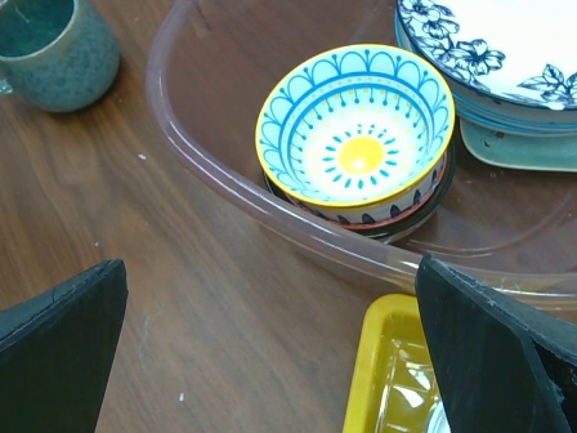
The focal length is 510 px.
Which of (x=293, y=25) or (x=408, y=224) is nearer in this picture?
(x=408, y=224)

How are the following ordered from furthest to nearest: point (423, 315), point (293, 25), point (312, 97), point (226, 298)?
point (293, 25)
point (226, 298)
point (312, 97)
point (423, 315)

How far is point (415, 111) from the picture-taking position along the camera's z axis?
33.7cm

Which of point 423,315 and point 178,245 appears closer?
point 423,315

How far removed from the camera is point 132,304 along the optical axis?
402 millimetres

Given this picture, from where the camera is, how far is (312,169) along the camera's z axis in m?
0.35

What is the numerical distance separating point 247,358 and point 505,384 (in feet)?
0.97

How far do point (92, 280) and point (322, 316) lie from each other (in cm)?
26.8

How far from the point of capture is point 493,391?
0.323 ft

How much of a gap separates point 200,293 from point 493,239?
22.5 cm

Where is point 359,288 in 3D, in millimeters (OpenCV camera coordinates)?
(53, 53, 378)

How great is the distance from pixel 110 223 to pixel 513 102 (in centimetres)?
32.7

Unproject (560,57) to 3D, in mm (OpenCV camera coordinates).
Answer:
(184, -107, 343)

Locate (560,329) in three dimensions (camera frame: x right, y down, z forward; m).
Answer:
(0.049, 0.020, 0.092)

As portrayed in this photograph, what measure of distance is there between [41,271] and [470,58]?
381 mm

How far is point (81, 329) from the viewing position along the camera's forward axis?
0.375 feet

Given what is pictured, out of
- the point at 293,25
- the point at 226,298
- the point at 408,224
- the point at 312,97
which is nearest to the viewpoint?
the point at 408,224

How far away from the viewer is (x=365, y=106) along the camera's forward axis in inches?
14.20

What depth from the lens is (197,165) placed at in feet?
0.83

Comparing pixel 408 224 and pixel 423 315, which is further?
pixel 408 224

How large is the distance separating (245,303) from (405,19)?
0.24m

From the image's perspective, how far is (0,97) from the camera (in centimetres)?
51.7

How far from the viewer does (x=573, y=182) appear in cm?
37.9
